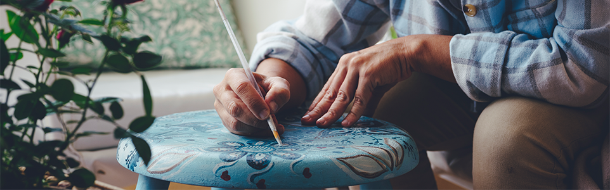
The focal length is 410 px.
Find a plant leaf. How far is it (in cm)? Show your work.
Location: (146, 97)
Edges: (142, 75), (147, 126)
Span in the image = √((147 - 142)² + (126 - 75)²) = 51 px
Real span ≈ 5.0 cm
Distance = focal length · real span / span in the image = 410 · 5.0 / 51 = 40.2 cm
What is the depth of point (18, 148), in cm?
42.4
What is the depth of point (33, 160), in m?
0.434
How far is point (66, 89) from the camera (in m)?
0.415
